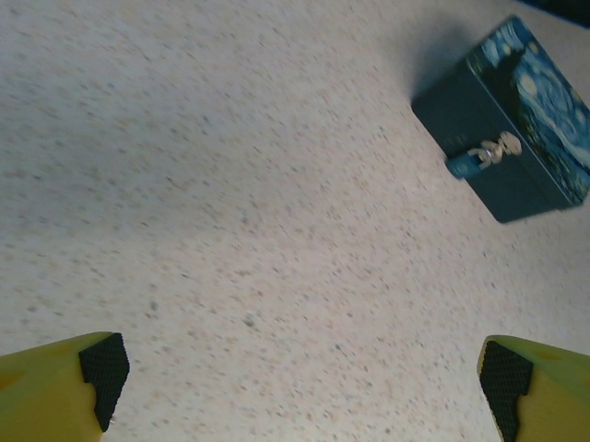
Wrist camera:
The z-distance from the camera to the silvery fitting at (489, 149) is 337 millimetres.
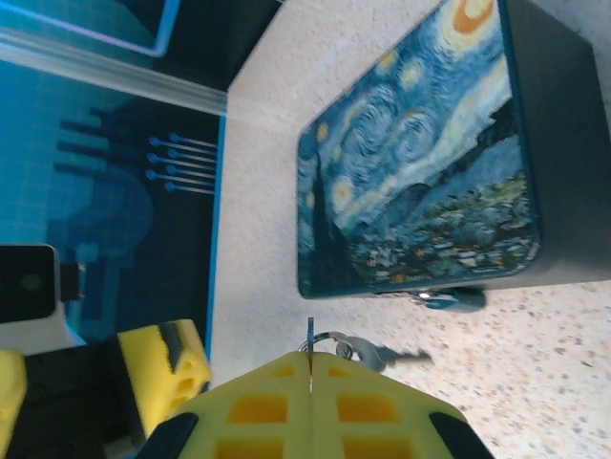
The z-distance from the camera to the padlock at (456, 299) is 207 millimetres.
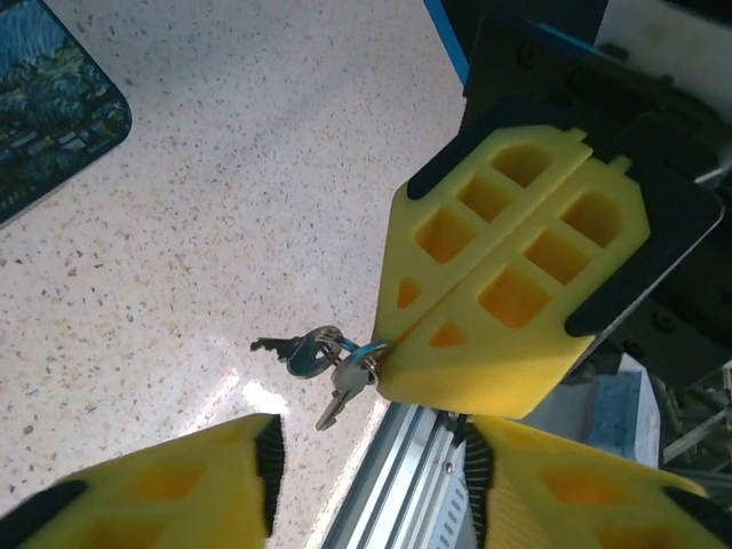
The z-distance from the camera to the spot at (193, 225) is 260 millimetres.
